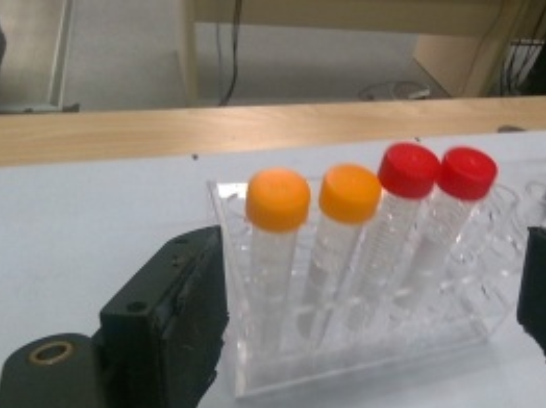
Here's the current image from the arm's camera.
If the red cap at column 411, row 165 should be pushed away from the orange-capped tube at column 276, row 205, do the fingers go on its right or left side in the camera image? -> left
False or true: from the camera, it is false that the orange-capped tube is left of the red cap at column 411, row 165? -> false
